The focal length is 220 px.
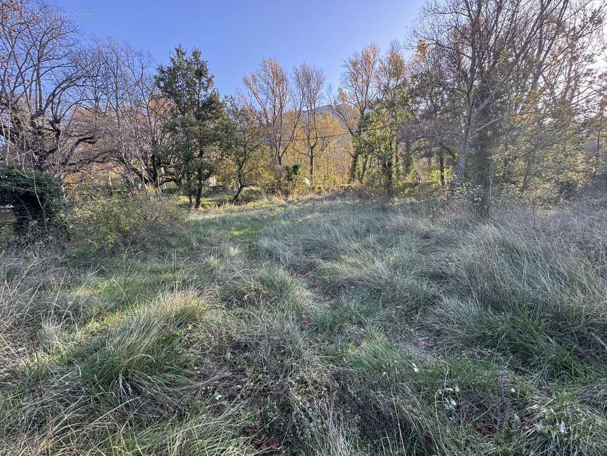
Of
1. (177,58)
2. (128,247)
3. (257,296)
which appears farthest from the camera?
(177,58)

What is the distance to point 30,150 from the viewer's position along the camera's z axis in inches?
192

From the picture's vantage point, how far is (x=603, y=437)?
1.26m

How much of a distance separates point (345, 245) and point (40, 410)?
4.58 metres

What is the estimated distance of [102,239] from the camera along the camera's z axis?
4604 millimetres

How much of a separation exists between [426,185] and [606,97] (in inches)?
195

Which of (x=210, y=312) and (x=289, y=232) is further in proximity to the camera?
(x=289, y=232)

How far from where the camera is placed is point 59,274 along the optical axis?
11.2ft

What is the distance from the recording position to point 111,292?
3136mm

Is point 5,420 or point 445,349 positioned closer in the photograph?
point 5,420

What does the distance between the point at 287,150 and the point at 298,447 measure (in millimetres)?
26482

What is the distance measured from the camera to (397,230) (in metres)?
6.09

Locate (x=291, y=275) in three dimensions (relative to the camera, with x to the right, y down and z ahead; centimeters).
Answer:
(-22, 88, 406)

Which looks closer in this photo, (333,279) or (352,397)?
(352,397)

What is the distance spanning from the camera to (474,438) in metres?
1.37

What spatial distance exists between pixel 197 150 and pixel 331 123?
16970 mm

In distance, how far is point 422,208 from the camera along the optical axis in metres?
7.80

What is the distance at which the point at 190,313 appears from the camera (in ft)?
7.74

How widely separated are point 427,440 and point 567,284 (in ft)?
8.39

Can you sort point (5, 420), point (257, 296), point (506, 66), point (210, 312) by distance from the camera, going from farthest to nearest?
point (506, 66) > point (257, 296) > point (210, 312) > point (5, 420)

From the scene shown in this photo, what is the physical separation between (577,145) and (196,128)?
16.3m

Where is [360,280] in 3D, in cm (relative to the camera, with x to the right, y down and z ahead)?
(93, 86, 355)

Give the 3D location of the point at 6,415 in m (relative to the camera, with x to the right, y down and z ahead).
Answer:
(-1.76, 1.11, 1.28)
